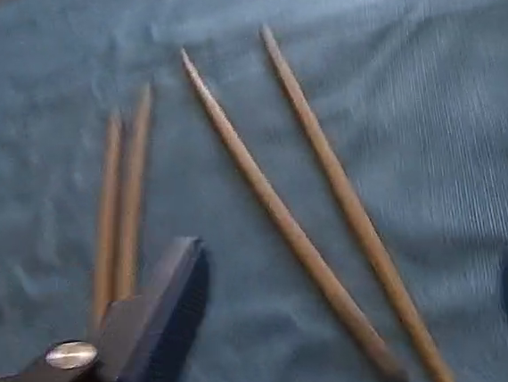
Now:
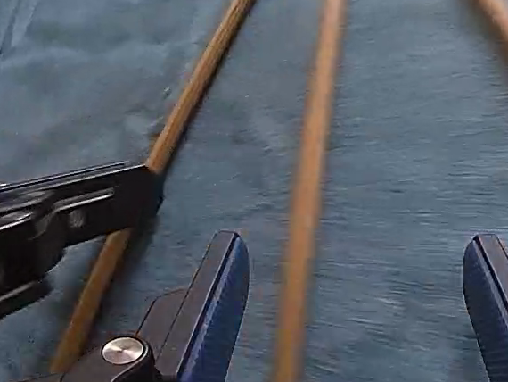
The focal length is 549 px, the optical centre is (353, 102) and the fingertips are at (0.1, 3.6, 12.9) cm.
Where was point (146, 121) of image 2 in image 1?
[24, 264]
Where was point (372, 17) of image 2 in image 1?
[165, 170]
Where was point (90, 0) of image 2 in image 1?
out of view
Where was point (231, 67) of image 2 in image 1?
[76, 217]
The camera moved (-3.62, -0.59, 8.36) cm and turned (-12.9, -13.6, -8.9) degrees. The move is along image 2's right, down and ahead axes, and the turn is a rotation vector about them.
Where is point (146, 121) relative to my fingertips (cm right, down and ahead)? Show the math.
Same point in image 1: (24, 264)
Lens distortion: too large to triangulate
Depth by eye ≈ 20.2 cm
Right of the camera ≈ -8.0 cm
Down from the camera ≈ 0.7 cm
Offset = (right, down, depth) − fingertips = (-8.0, 0.7, 20.2) − (0.1, 3.6, 12.9) = (-8.1, -2.9, 7.3) cm
Between the fingers? no
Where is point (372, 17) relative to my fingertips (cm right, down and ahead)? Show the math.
Same point in image 1: (165, 170)
Lens distortion: too large to triangulate
Depth by eye ≈ 19.7 cm
Right of the camera = (x − centre x) × depth ÷ focal length = (372 − 353) × 19.7 ÷ 549 = 0.7 cm
Down from the camera = (y − centre y) × depth ÷ focal length = (17 − 102) × 19.7 ÷ 549 = -3.1 cm
Offset = (right, down, depth) − fingertips = (0.7, -3.1, 19.7) − (0.1, 3.6, 12.9) = (0.6, -6.7, 6.8) cm
Between the fingers? no
